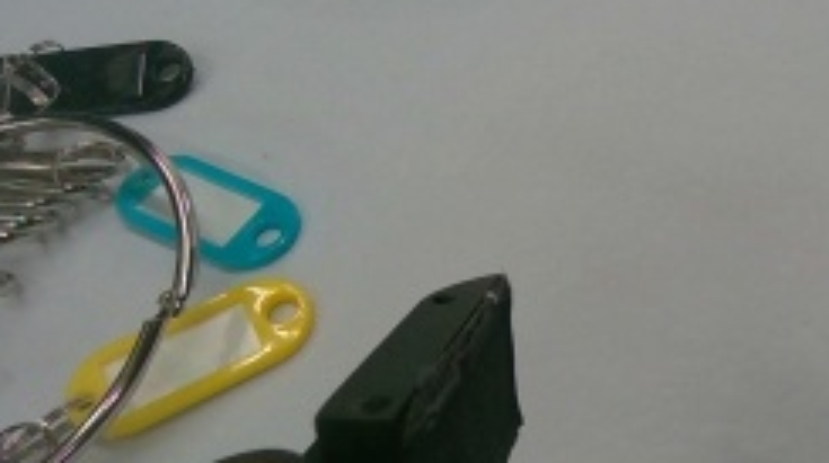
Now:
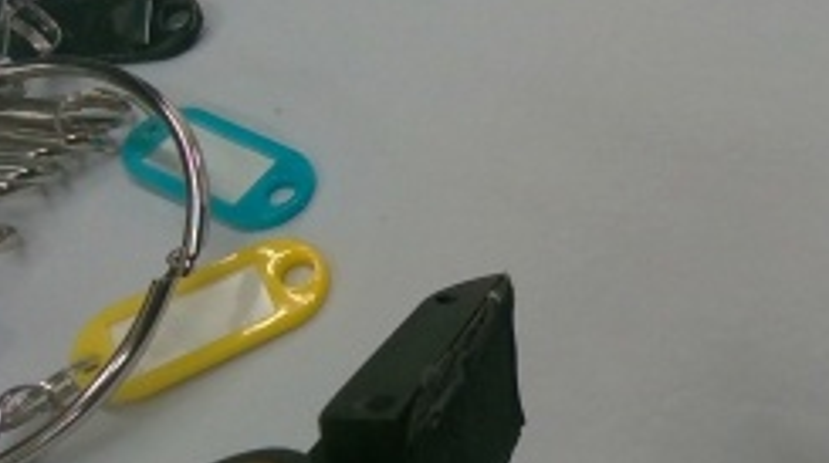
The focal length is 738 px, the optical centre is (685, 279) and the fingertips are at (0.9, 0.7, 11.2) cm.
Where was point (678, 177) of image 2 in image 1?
[652, 208]
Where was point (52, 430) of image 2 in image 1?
out of view
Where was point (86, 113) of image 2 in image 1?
[82, 163]
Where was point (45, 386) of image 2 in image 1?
[42, 424]
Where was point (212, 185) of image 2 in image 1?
[202, 228]
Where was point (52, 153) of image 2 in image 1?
[49, 203]
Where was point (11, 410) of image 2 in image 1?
[9, 448]
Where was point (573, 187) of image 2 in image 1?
[550, 221]
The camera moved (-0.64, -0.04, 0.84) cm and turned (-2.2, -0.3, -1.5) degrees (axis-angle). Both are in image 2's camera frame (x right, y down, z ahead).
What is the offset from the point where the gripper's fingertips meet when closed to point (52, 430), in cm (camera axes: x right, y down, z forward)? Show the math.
Same point in image 1: out of view, so can't triangulate
Depth by eye ≈ 13.1 cm
Right of the camera ≈ -11.4 cm
Down from the camera ≈ 2.7 cm
From the fingertips = (right, down, depth) - fingertips = (-11.4, 2.7, 13.1) - (0.9, 0.7, 11.2) = (-12.3, 2.0, 1.9) cm
Would the fingertips close on that exact spot? no
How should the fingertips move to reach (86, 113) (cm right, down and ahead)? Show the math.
Same point in image 1: (82, 163)
Lens distortion: small
With the camera's turn undone = (82, 163) rotated by (2.2, 0.3, 1.5) degrees = (88, 119)
Parallax in y = 119 - 113 = 6 px, too small to triangulate
Depth by eye ≈ 16.8 cm
Right of the camera ≈ -13.8 cm
Down from the camera ≈ -3.8 cm
From the fingertips = (right, down, depth) - fingertips = (-13.8, -3.8, 16.8) - (0.9, 0.7, 11.2) = (-14.7, -4.5, 5.6) cm
Would the fingertips close on that exact spot? no
